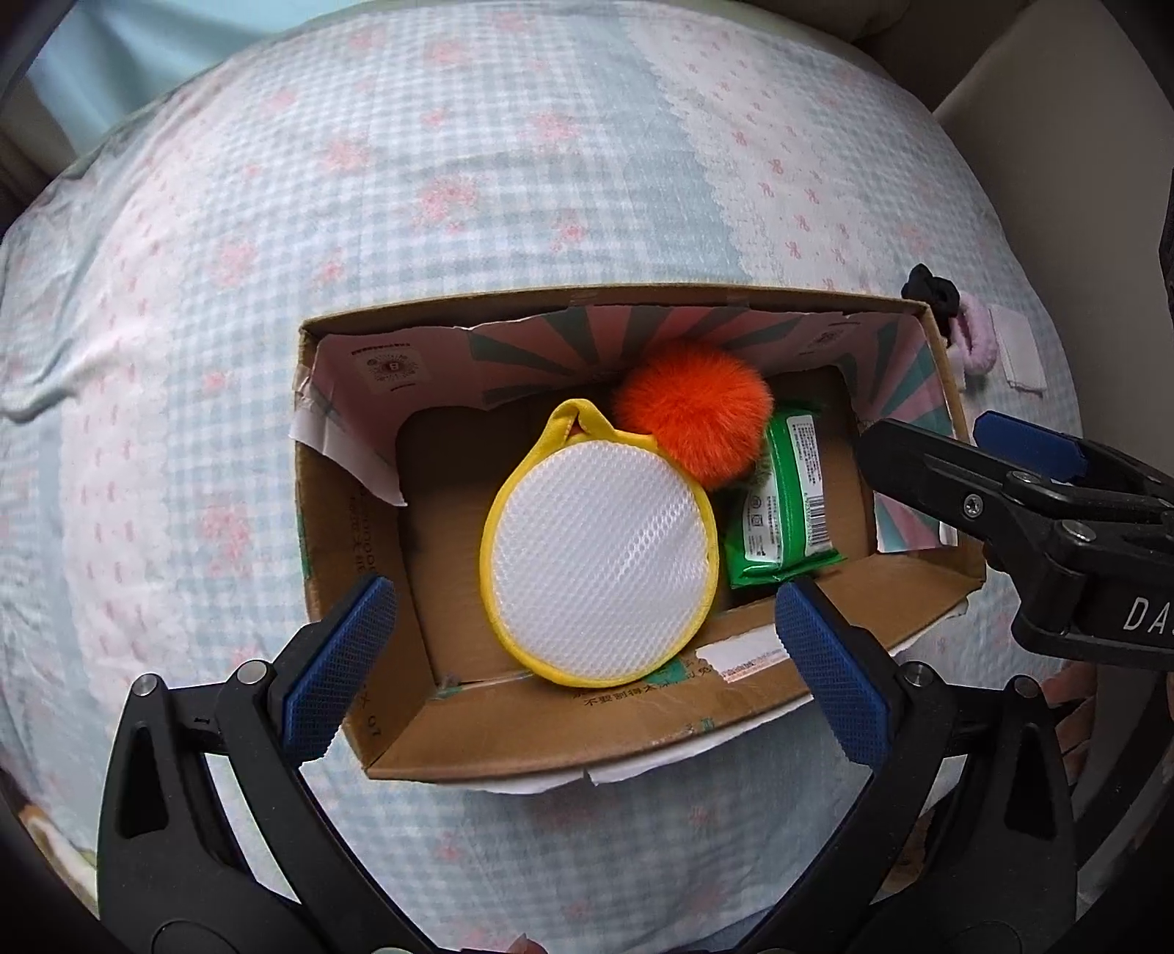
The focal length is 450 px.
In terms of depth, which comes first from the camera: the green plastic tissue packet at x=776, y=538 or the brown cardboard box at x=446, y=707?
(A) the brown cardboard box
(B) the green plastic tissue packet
(A)
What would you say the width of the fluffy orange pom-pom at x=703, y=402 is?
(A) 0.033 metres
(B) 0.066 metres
(B)
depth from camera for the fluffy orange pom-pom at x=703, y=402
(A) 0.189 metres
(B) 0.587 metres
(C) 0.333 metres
(A)
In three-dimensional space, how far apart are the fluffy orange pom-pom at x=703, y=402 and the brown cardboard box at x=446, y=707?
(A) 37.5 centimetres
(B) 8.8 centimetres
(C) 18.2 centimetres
(C)
